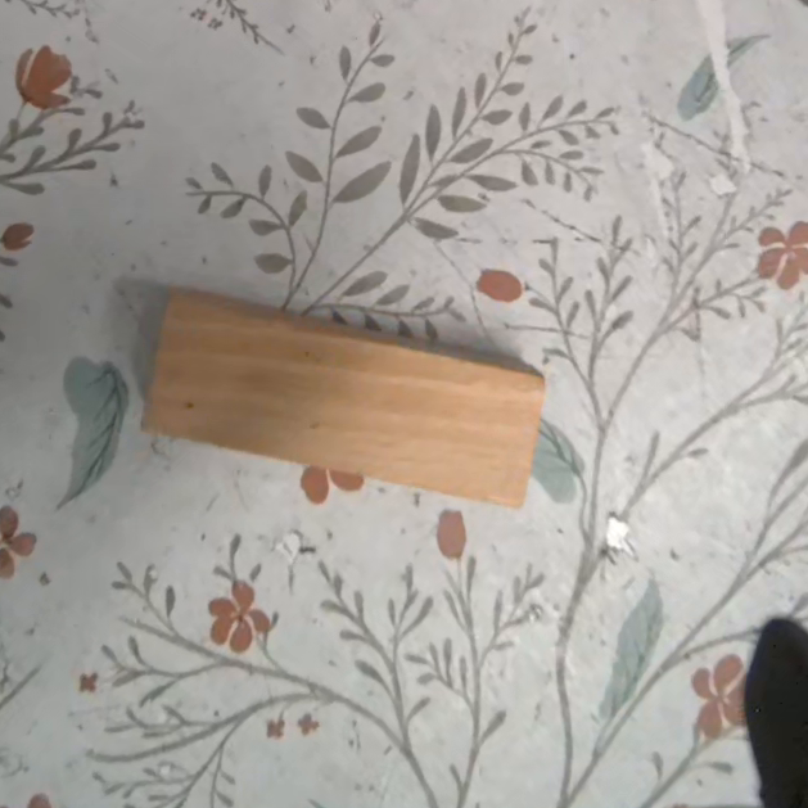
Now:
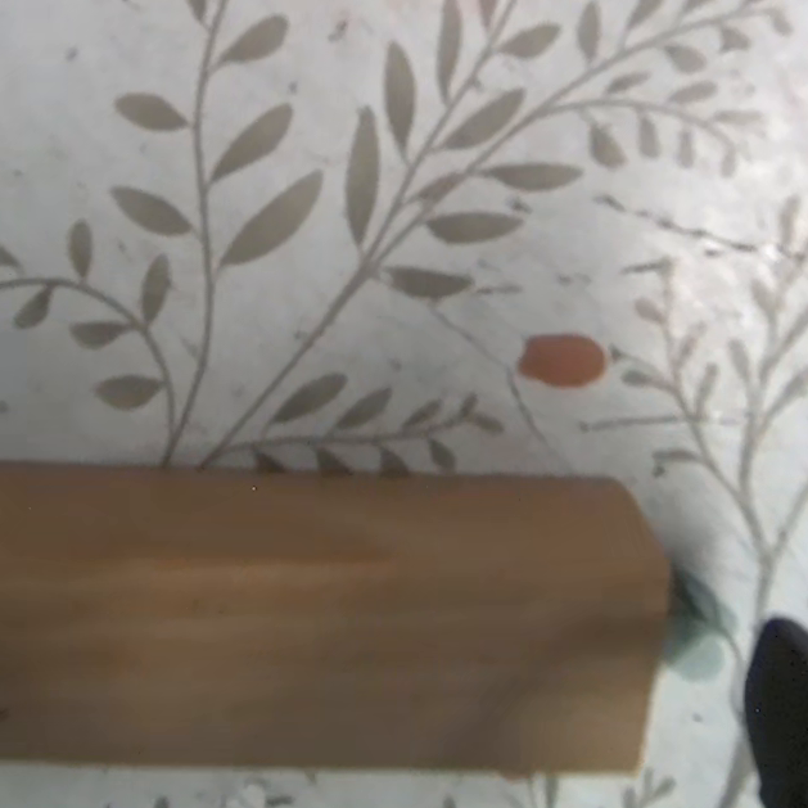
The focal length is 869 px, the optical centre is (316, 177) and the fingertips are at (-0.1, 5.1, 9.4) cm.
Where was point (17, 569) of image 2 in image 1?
[218, 319]
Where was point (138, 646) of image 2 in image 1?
[271, 374]
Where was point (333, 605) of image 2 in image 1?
[374, 368]
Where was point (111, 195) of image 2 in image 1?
[285, 155]
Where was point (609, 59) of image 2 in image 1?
[533, 132]
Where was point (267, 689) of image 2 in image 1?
[334, 414]
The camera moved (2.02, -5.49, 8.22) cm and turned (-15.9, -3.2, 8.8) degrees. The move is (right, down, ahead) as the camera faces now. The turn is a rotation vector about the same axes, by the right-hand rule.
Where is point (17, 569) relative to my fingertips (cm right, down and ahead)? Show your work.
In image 1: (218, 319)
Lens distortion: small
Without the rotation = (218, 319) rotated by (15.9, 3.2, -8.8) degrees = (272, 86)
Parallax in y = 86 - 569 = -483 px
Pixels from centre = 86 - 177 = -91 px
Depth = (focal length * move down - pixels from centre * move ahead) / parallax = (869 * (-5.49) - (-91) * 8.22) / (-483) = (-4770.81 - (-748.02)) / (-483) = -4022.79 / (-483) = 8.3 cm
Right of the camera ~ -2.9 cm
Down from the camera ~ 3.5 cm
From the fingertips = (right, down, depth) - fingertips = (-2.9, 3.5, 8.3) - (-0.1, 5.1, 9.4) = (-2.8, -1.6, -1.1) cm
If I closed now, would that point be between the fingertips? no
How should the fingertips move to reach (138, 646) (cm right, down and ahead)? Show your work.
In image 1: (271, 374)
Lens distortion: small
Without the rotation = (271, 374) rotated by (15.9, 3.2, -8.8) degrees = (332, 131)
Parallax in y = 131 - 646 = -515 px
Pixels from centre = 131 - 177 = -46 px
Depth = (focal length * move down - pixels from centre * move ahead) / parallax = (869 * (-5.49) - (-46) * 8.22) / (-515) = (-4770.81 - (-378.12)) / (-515) = -4392.69 / (-515) = 8.5 cm
Right of the camera ~ -1.8 cm
Down from the camera ~ 4.3 cm
From the fingertips = (right, down, depth) - fingertips = (-1.8, 4.3, 8.5) - (-0.1, 5.1, 9.4) = (-1.7, -0.8, -0.9) cm
If I closed now, would that point be between the fingertips? maybe
